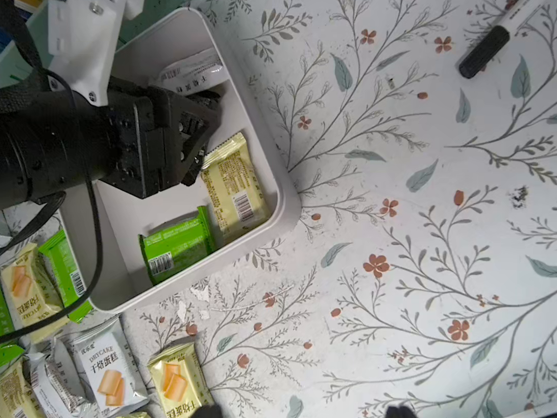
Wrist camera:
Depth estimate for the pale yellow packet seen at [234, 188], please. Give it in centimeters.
30.9
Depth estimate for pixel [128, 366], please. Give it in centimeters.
33.2
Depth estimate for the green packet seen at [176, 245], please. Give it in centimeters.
32.0
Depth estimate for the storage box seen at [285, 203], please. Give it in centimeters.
26.1
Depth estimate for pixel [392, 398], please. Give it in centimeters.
26.7
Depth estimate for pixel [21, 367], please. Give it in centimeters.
36.9
